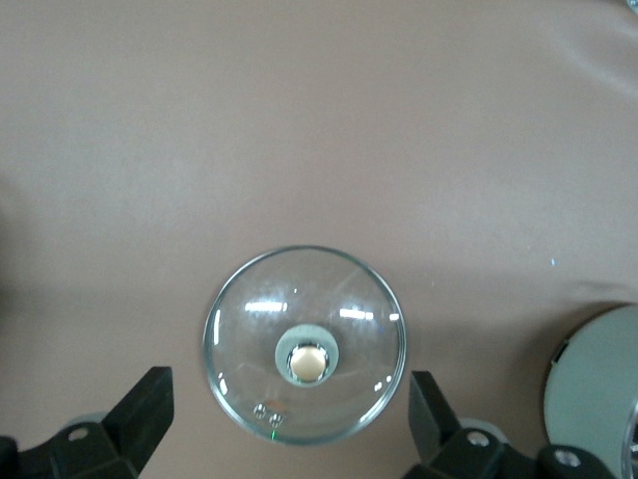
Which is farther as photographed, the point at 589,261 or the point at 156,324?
the point at 589,261

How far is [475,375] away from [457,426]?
0.427 m

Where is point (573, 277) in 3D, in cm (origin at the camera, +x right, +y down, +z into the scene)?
(31.9, 4.8, 50.3)

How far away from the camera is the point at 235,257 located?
1.553ft

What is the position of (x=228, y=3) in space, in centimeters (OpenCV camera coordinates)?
(-10.6, -27.4, 46.4)

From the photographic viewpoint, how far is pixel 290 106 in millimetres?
473

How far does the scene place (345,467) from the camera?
489 millimetres

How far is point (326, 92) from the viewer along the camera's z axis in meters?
0.475

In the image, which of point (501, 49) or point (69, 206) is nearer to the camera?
point (69, 206)

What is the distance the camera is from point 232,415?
475mm

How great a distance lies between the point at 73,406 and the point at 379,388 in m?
0.362

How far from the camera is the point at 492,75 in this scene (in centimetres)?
48.9

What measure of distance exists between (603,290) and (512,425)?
0.674 feet

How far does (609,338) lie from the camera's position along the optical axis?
0.439 m

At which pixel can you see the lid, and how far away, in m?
(302, 288), 0.479 m

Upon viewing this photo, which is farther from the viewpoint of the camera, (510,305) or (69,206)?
(510,305)

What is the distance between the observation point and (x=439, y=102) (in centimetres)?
48.5

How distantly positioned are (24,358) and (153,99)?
0.335m
